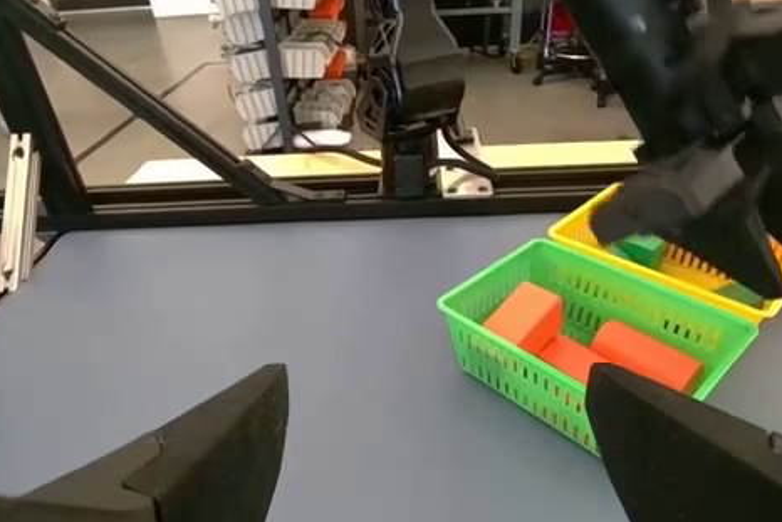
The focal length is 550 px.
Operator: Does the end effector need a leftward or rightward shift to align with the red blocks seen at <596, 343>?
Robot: Easy: right.
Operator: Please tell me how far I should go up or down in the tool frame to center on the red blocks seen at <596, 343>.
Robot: Move the gripper 9.1 centimeters down.
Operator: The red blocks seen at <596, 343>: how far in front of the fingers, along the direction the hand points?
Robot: 20.6 centimeters more.
